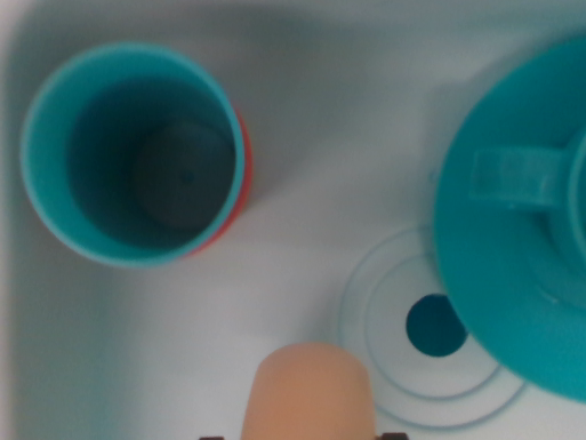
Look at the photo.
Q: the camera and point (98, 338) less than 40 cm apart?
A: Yes
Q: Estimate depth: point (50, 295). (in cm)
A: About 15.9 cm
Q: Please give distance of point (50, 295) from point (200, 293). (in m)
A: About 0.049 m
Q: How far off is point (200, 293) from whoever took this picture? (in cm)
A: About 19.9 cm
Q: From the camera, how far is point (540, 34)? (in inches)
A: About 7.4 in
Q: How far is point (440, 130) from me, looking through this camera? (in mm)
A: About 198 mm
